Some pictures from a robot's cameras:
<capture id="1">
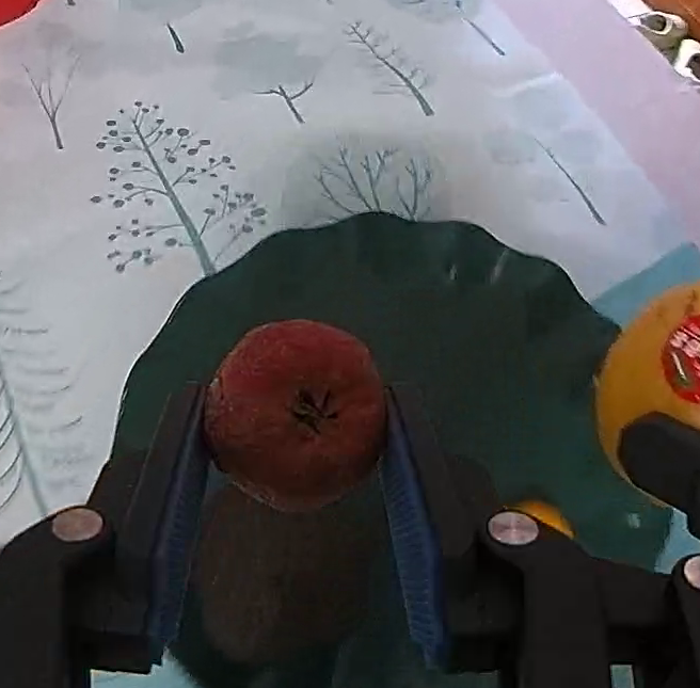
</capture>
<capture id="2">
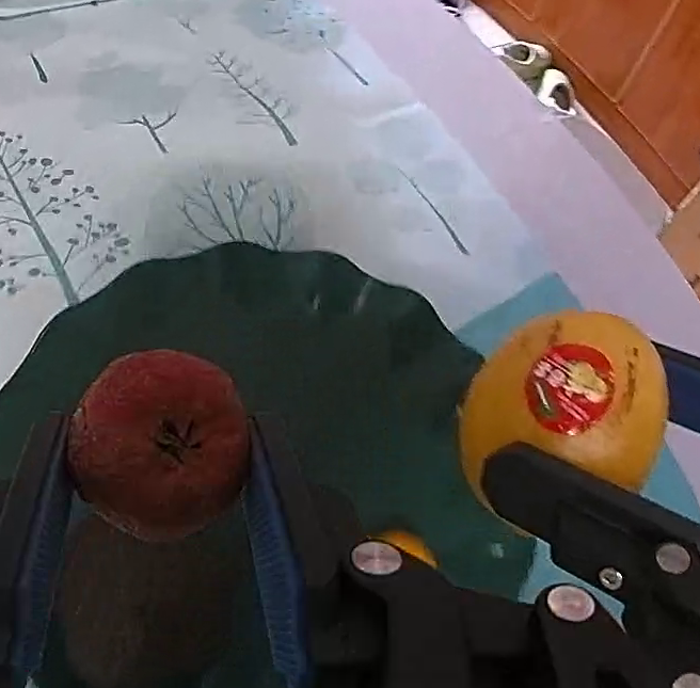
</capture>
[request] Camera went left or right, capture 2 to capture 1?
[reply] left
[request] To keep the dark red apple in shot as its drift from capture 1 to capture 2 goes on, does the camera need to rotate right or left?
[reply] left
